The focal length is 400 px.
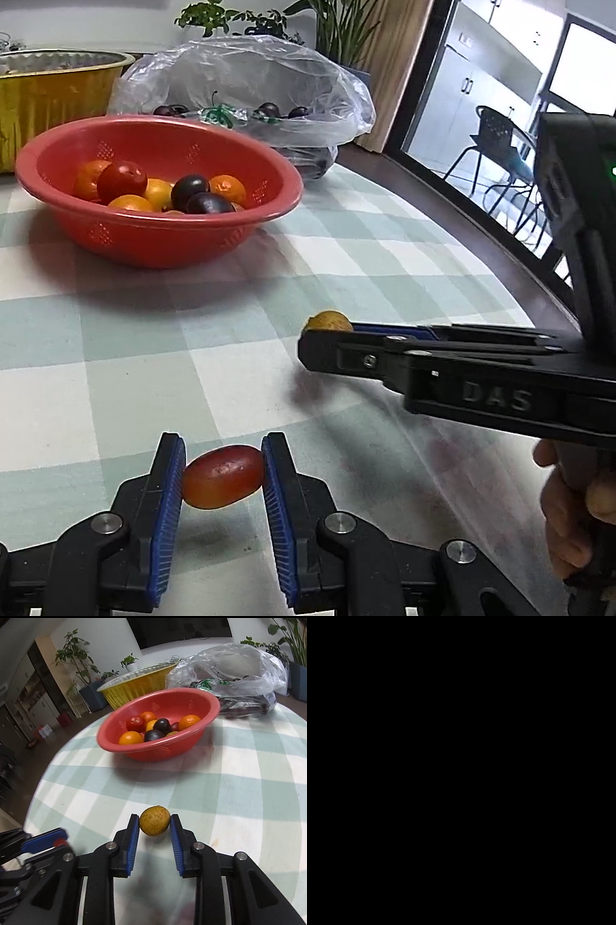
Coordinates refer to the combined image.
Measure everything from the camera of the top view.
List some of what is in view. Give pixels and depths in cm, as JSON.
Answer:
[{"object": "bowl", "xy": [78, 232], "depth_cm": 20.7}]

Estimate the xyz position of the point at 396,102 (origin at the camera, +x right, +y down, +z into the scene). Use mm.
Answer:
(653, -1380, 2434)

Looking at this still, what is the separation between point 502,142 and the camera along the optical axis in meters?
2.40

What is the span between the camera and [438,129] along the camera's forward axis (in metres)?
2.79

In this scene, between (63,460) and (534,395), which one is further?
(63,460)

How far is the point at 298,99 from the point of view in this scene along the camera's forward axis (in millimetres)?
467

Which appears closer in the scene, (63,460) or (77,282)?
(63,460)

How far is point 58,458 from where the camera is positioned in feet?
0.43

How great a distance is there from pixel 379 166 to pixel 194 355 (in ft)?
8.48

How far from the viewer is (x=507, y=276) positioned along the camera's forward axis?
6.445ft

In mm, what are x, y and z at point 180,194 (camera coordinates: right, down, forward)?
(-79, -75, 242)

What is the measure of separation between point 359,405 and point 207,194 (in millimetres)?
148

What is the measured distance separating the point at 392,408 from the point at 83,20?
7.743 ft

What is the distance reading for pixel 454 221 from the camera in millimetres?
2252

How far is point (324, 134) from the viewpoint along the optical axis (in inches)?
14.09

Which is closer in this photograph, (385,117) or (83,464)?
(83,464)

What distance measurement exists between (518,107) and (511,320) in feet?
11.80

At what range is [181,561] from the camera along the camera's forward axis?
0.395 ft
